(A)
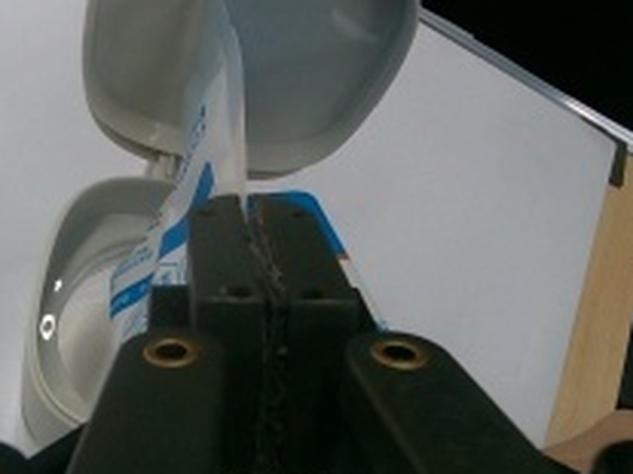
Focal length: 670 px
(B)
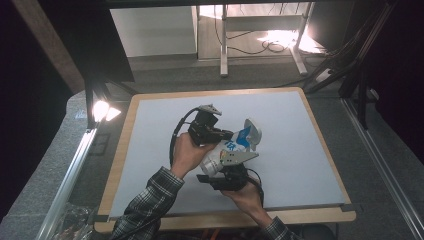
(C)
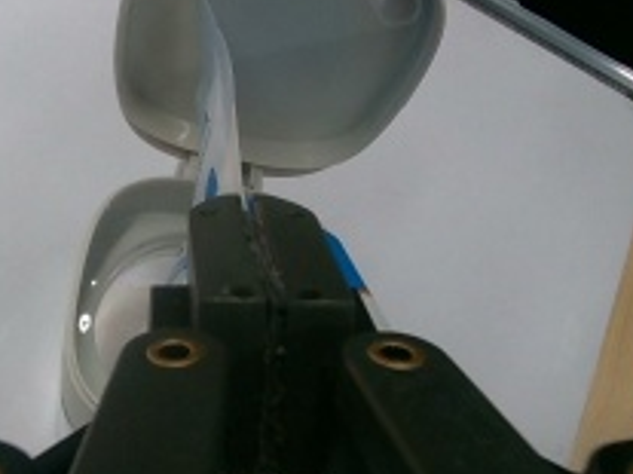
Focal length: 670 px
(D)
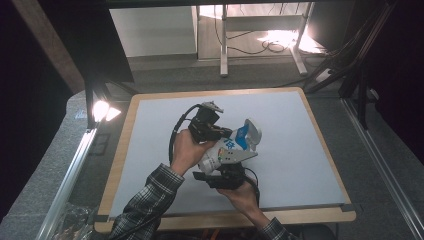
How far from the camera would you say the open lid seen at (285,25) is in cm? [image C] 15.9 cm
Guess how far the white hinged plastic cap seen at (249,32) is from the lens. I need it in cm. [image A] 15.8 cm
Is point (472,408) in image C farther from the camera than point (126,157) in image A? no
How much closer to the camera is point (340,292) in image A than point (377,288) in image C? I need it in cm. 22.6 cm
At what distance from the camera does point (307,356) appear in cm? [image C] 9.1 cm
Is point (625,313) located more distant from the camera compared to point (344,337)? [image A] yes
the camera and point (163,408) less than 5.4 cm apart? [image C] no
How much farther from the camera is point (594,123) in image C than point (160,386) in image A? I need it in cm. 36.5 cm
